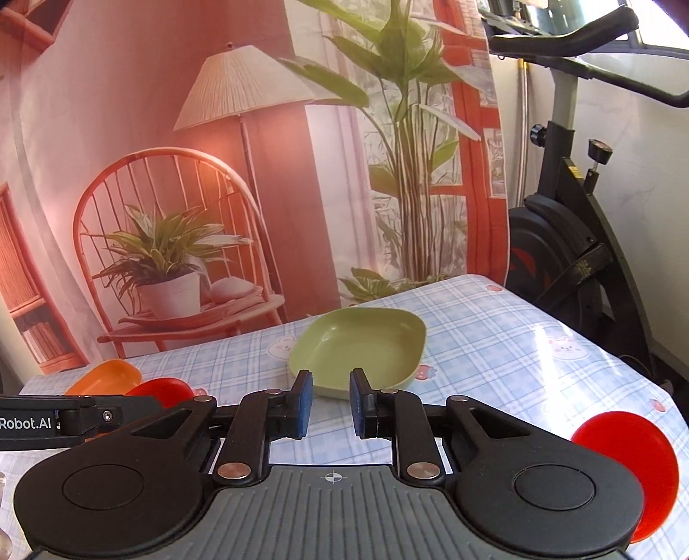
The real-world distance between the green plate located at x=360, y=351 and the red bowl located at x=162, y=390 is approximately 23.9 cm.
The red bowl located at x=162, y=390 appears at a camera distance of 31.6 cm.
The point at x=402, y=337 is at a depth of 38.5 cm.
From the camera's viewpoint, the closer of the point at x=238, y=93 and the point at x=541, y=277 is the point at x=238, y=93.
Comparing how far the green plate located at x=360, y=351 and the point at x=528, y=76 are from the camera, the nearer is the green plate located at x=360, y=351.
